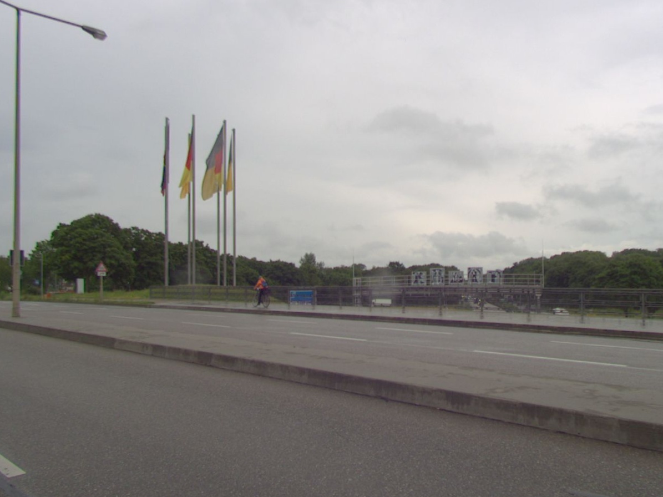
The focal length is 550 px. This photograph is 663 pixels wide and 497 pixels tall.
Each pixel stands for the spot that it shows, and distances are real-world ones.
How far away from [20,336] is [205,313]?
16.7m

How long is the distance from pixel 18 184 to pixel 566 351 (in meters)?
17.6

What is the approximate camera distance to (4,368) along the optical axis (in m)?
9.57

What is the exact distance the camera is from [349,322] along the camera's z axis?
2344cm

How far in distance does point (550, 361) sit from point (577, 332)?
7.80 meters

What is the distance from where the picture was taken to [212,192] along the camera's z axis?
231 feet

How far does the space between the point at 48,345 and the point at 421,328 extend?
40.0 feet

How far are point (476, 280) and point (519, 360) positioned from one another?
1662 inches

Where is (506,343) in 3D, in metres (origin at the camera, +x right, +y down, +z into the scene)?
(4.31, 2.26, 13.24)

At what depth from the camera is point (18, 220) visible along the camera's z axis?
19024mm

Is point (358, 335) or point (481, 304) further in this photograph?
point (481, 304)

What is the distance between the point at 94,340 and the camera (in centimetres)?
1216

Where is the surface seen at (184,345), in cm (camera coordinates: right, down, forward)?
(-261, 169, 1006)

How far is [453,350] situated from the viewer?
1129 centimetres

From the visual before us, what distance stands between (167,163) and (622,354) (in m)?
59.8

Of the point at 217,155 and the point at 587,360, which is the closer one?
the point at 587,360

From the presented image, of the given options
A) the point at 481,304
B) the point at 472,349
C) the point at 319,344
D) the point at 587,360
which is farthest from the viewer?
the point at 481,304

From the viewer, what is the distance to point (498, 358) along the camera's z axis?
1007 cm

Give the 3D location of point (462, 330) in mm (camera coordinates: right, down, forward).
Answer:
(4496, 2728, 18601)

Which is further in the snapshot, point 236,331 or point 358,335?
point 236,331

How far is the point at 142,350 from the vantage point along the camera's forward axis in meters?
10.6

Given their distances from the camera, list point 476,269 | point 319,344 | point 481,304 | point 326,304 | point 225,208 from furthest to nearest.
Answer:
point 225,208, point 476,269, point 326,304, point 481,304, point 319,344

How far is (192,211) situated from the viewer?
62.4m
